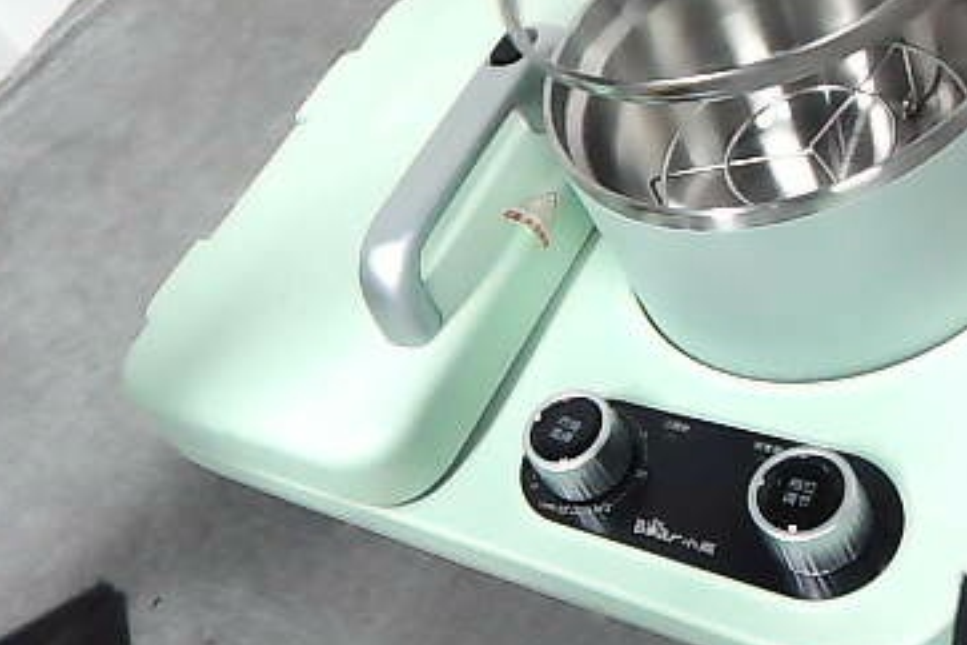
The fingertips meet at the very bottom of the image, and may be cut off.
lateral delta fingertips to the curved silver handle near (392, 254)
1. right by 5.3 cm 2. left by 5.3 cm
2

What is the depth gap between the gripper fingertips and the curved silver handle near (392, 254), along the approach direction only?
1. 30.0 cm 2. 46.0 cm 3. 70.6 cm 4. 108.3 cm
1

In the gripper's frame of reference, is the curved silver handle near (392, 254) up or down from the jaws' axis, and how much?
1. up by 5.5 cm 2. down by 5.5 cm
2

